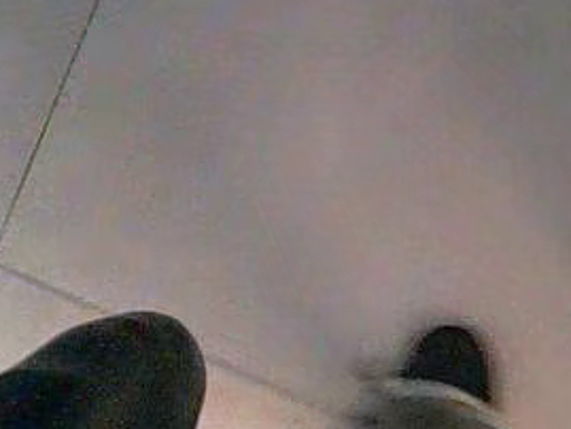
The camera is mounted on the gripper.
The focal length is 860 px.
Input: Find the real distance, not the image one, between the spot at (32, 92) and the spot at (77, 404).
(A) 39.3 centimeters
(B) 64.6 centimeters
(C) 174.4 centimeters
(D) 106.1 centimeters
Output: (B)
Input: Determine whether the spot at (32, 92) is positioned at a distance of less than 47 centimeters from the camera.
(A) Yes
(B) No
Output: (B)
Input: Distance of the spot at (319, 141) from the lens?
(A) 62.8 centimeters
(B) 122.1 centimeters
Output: (A)
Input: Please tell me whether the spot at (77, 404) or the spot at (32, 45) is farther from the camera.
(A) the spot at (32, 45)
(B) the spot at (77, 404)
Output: (A)
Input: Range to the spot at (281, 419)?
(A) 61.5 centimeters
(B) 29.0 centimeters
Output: (A)
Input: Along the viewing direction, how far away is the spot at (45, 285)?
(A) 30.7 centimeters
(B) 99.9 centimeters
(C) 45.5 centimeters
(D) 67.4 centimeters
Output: (D)
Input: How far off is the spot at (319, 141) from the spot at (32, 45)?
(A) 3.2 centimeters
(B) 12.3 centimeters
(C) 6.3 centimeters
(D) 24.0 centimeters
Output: (D)
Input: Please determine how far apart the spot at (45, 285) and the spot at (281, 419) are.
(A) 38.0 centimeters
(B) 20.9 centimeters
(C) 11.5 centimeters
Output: (B)
